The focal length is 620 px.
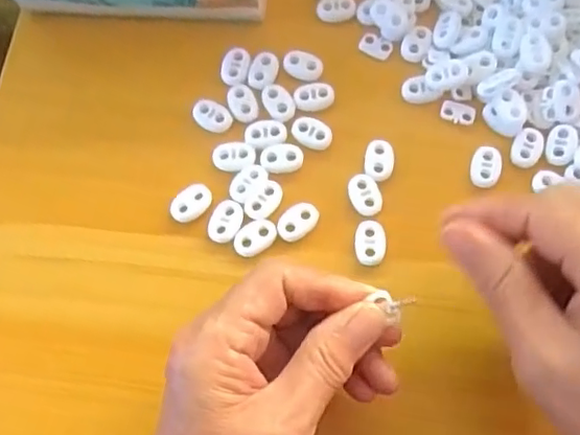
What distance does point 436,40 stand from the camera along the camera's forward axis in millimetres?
342

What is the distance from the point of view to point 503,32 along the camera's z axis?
1.082ft

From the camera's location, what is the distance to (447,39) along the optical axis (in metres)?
0.34

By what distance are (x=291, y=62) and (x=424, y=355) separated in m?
0.17

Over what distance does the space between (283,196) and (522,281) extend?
134 millimetres

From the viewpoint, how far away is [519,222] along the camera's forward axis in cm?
23.5

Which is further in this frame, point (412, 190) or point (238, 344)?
point (412, 190)

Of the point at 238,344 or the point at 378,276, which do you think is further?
the point at 378,276

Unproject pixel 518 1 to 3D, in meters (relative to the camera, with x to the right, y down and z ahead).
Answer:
(0.127, -0.120, 0.338)

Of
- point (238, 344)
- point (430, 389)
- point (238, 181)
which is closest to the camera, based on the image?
point (238, 344)

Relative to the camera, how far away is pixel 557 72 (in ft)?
1.06

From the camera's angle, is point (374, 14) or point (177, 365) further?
point (374, 14)

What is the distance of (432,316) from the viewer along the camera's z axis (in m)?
0.30

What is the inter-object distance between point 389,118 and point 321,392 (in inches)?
6.35

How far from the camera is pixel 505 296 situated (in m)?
0.23

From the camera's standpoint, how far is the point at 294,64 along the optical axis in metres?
0.34

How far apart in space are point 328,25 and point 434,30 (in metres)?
0.06

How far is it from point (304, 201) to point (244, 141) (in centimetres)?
4.7

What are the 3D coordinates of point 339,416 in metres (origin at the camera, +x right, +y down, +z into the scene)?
(0.023, 0.095, 0.295)

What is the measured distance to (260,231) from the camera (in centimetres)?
31.8

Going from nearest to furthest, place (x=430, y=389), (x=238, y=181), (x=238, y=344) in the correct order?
(x=238, y=344) < (x=430, y=389) < (x=238, y=181)

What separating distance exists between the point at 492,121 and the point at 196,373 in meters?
0.20

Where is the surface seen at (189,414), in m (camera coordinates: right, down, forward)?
(-0.037, 0.073, 0.231)
